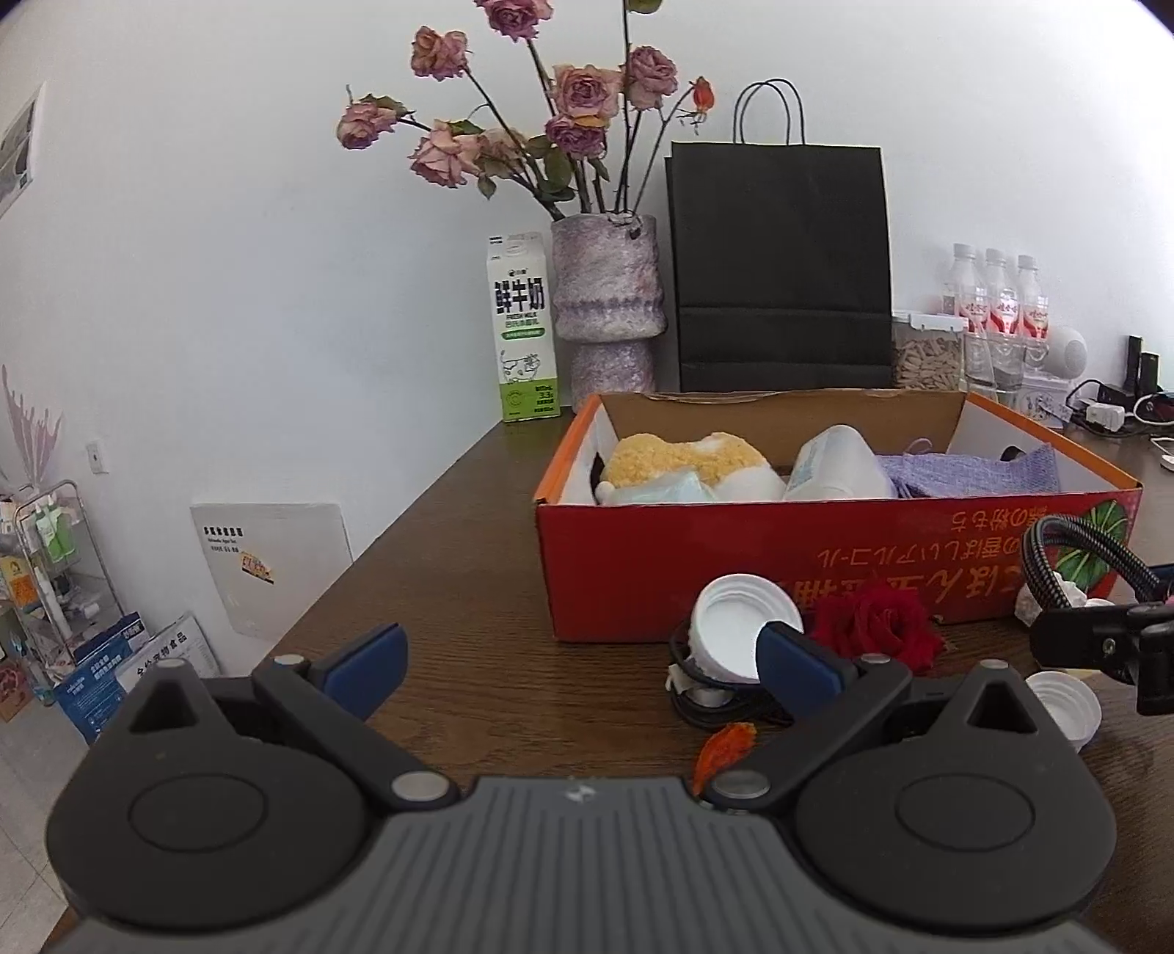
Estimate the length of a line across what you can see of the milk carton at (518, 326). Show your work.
Actual size ≈ 7.0 cm
Opposite edges: (494, 329), (552, 324)
Apparent size = √((552 − 494)² + (329 − 324)²) = 58 px
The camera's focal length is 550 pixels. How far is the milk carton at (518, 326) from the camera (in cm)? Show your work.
Depth = focal length × actual size ÷ apparent size = 550 × 7.0 ÷ 58 = 66.4 cm
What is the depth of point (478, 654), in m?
0.25
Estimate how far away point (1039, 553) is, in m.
0.14
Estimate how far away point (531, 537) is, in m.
0.37
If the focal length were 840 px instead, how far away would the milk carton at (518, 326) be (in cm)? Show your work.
Depth = focal length × actual size ÷ apparent size = 840 × 7.0 ÷ 58 = 101.4 cm
